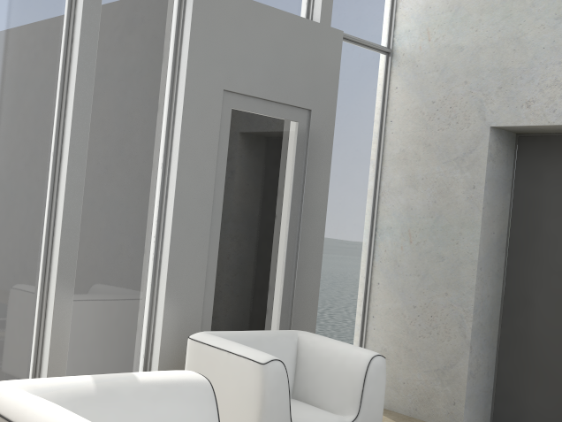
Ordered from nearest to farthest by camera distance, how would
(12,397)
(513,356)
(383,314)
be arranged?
(12,397) → (513,356) → (383,314)

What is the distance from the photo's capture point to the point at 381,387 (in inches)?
158

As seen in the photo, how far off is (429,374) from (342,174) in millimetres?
1561

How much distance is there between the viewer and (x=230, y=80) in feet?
16.0

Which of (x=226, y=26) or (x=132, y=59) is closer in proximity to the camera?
(x=132, y=59)

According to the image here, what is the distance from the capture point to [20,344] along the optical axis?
411cm

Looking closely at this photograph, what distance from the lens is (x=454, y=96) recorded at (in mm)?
5681

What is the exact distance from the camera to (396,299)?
591 cm

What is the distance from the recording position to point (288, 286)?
537cm

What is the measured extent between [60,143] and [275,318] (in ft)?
6.44

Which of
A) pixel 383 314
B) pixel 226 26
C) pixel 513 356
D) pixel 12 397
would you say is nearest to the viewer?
pixel 12 397

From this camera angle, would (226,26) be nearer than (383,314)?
Yes

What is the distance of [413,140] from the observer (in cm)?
591

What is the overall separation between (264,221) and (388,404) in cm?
178

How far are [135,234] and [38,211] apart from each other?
642 millimetres

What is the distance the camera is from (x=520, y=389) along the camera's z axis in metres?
5.55

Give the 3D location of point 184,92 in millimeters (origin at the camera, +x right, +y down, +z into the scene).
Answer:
(-576, -705, 4630)

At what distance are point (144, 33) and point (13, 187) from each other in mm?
1212

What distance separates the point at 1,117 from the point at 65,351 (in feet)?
4.23

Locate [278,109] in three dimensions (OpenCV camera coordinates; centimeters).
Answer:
(-2, -67, 521)

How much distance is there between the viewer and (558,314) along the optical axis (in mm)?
5396

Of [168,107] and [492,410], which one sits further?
[492,410]

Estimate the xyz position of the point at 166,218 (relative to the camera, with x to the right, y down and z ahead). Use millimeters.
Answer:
(-686, 48, 4665)
